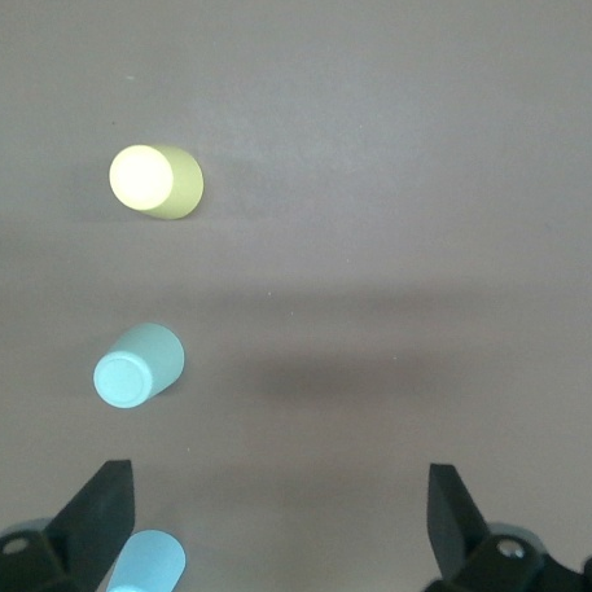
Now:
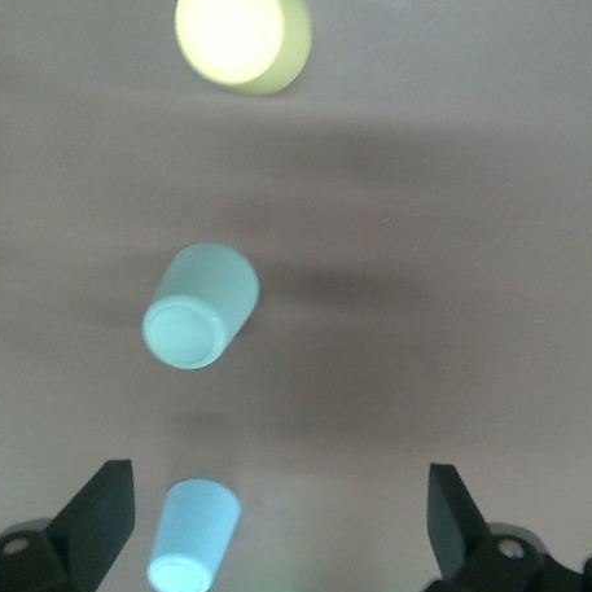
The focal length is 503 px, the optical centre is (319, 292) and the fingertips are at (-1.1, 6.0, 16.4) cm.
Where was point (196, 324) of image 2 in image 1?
[132, 372]
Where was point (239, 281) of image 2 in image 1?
[167, 348]
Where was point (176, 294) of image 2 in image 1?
[119, 351]
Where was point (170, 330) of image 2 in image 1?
[112, 377]
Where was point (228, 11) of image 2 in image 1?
[139, 169]
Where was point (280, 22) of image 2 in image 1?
[170, 173]
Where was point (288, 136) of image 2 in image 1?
[195, 244]
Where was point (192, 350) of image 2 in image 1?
[128, 392]
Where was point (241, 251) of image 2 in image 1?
[171, 329]
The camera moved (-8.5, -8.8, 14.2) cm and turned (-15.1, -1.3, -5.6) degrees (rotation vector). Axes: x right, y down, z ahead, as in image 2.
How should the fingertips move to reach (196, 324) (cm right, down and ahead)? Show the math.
Match in image 1: (132, 372)
Lens distortion: small
With the camera's turn undone = (132, 372) rotated by (15.1, 1.3, 5.6) degrees = (145, 221)
Shift in y = 221 - 324 = -103 px
Pixels from centre = 221 - 292 = -71 px
Depth = (focal length * move down - pixels from centre * move ahead) / shift = (503 * (-8.8) - (-71) * 14.2) / (-103) = (-4426.4 - (-1008.2)) / (-103) = -3418.2 / (-103) = 33.2 cm
Right of the camera = (x - centre x) * depth / focal length = (196 - 319) * 33.2 / 503 = -8.1 cm
Down from the camera = (y - centre y) * depth / focal length = (324 - 292) * 33.2 / 503 = 2.1 cm
From the fingertips = (right, down, depth) - fingertips = (-8.1, 2.1, 33.2) - (-1.1, 6.0, 16.4) = (-7.0, -3.9, 16.8) cm
Between the fingers? no
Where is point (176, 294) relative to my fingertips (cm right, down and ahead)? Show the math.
Match in image 1: (119, 351)
Lens distortion: small
With the camera's turn undone = (119, 351) rotated by (15.1, 1.3, 5.6) degrees = (132, 199)
Shift in y = 199 - 294 = -95 px
Pixels from centre = 199 - 292 = -93 px
Depth = (focal length * move down - pixels from centre * move ahead) / shift = (503 * (-8.8) - (-93) * 14.2) / (-95) = (-4426.4 - (-1320.6)) / (-95) = -3105.8 / (-95) = 32.7 cm
Right of the camera = (x - centre x) * depth / focal length = (176 - 319) * 32.7 / 503 = -9.3 cm
Down from the camera = (y - centre y) * depth / focal length = (294 - 292) * 32.7 / 503 = 0.1 cm
From the fingertips = (right, down, depth) - fingertips = (-9.3, 0.1, 32.7) - (-1.1, 6.0, 16.4) = (-8.2, -5.9, 16.3) cm
Between the fingers? no
